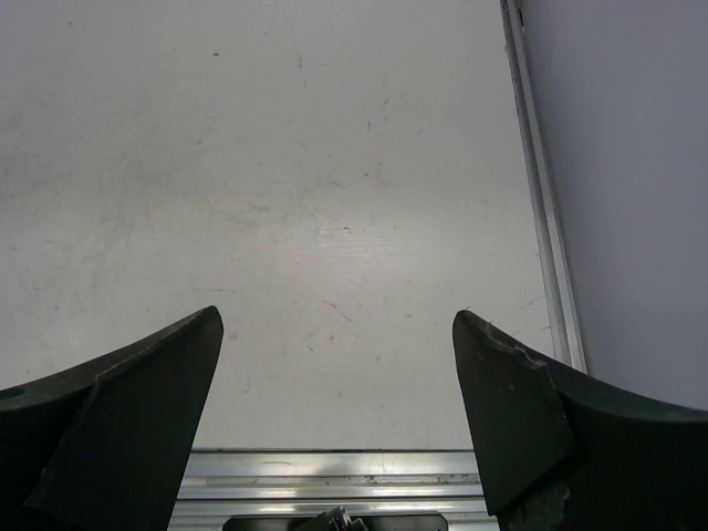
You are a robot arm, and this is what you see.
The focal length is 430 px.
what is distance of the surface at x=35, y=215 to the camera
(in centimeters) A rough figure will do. 48 cm
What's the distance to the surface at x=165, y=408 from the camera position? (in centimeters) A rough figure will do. 11 cm
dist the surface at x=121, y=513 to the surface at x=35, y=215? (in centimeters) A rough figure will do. 52 cm
